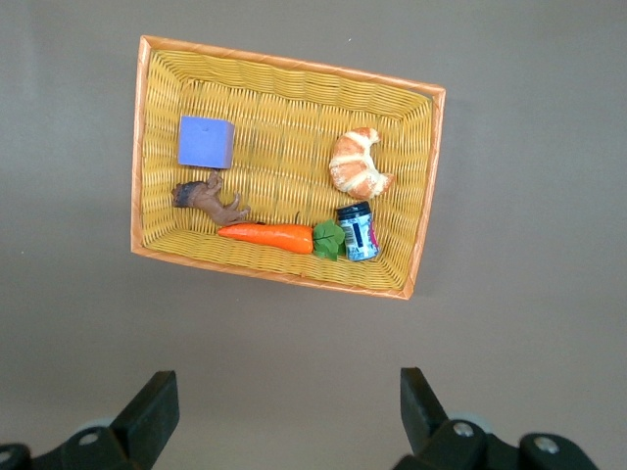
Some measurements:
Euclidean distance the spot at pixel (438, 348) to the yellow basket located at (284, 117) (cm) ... 42.9
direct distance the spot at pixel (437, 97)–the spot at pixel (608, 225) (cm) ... 34.8
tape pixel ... not in frame
